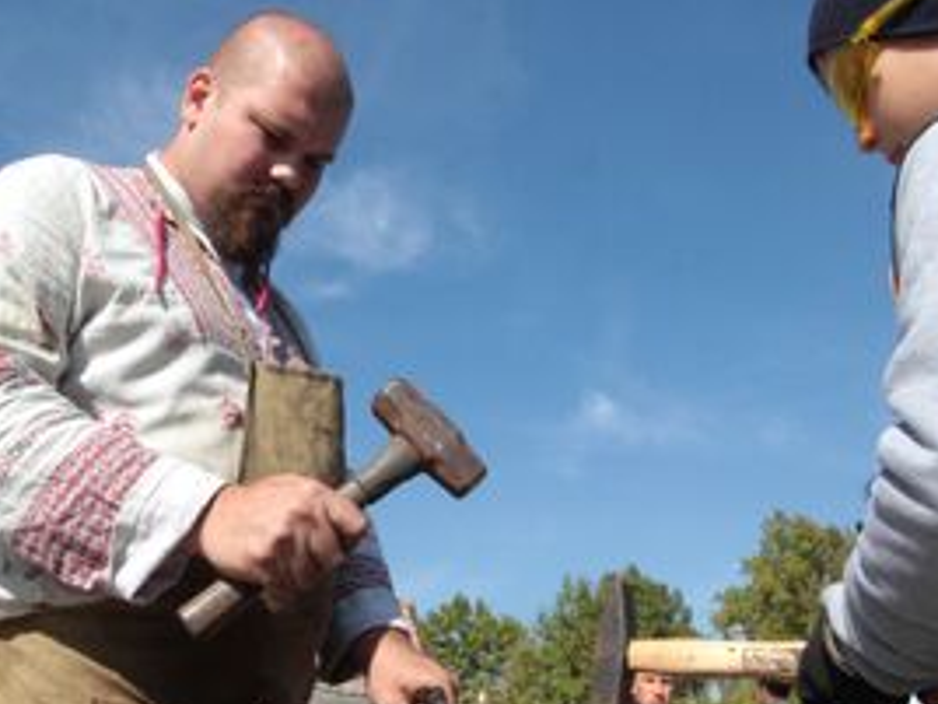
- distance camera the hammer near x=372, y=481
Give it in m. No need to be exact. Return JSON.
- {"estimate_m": 1.4}
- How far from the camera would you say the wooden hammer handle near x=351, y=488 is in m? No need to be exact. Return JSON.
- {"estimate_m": 1.3}
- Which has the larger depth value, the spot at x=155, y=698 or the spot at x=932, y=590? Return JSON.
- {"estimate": "spot at x=155, y=698"}
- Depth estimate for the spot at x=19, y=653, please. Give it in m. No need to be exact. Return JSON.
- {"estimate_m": 1.2}
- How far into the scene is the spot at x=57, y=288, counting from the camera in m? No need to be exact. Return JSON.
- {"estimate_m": 1.3}
